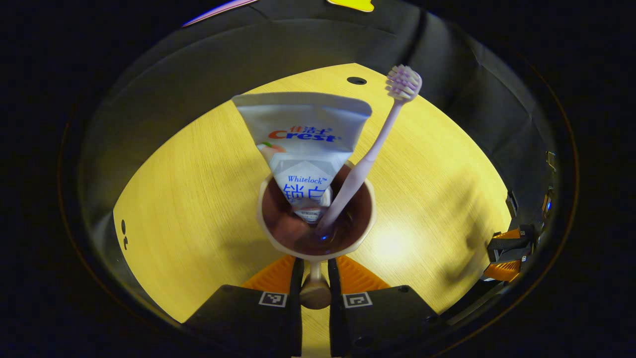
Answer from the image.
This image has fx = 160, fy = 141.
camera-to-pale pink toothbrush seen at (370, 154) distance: 10 cm
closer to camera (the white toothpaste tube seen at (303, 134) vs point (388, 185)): the white toothpaste tube seen at (303, 134)
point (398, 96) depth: 9 cm
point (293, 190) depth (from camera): 9 cm
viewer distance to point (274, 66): 26 cm
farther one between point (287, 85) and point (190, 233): point (287, 85)
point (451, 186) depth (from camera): 22 cm
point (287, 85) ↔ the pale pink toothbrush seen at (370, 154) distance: 35 cm
